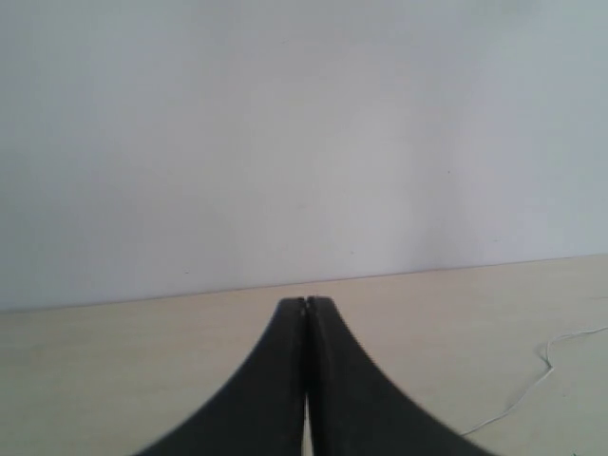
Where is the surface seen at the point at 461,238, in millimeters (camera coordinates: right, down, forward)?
(257, 52, 757)

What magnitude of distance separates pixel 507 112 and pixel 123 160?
0.557 metres

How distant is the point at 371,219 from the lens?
2.352 feet

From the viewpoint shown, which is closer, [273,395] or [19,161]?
[273,395]

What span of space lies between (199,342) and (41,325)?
221 millimetres

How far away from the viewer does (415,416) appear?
6.9 centimetres

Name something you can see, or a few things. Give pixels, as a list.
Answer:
- cable (532, 386)

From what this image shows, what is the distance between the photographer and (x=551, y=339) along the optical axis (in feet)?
1.856

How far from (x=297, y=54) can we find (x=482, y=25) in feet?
0.871

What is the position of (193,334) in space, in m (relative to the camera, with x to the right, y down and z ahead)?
(-0.135, 0.159, 0.584)

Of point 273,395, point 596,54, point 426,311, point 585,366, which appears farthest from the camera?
point 596,54

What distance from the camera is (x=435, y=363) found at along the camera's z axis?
52.1 cm

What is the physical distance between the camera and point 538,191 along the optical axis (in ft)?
2.489

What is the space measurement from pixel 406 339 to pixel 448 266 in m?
0.238

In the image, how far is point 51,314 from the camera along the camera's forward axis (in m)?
0.640

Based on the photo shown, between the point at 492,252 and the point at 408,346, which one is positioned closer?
the point at 408,346

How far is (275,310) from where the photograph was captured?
0.643m

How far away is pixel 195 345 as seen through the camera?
0.563 metres
